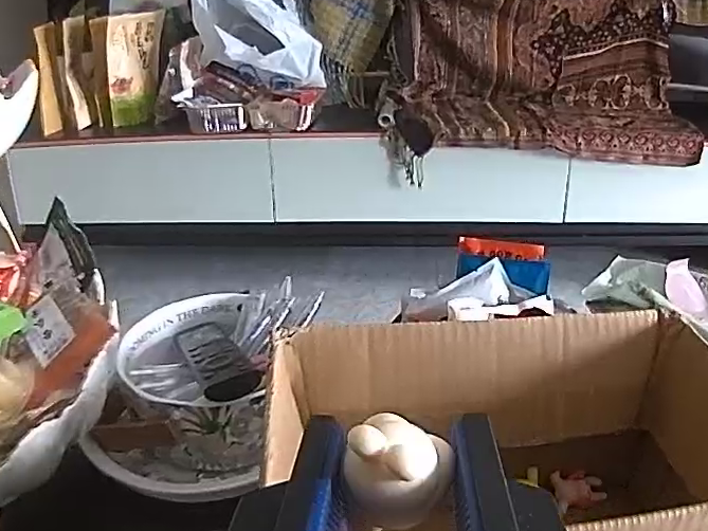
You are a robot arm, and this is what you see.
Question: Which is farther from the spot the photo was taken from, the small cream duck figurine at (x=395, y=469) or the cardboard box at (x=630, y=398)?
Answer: the cardboard box

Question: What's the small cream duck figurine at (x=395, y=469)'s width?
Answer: 0.017 m wide.

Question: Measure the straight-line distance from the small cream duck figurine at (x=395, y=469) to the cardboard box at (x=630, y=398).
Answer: It comes to 0.301 m.

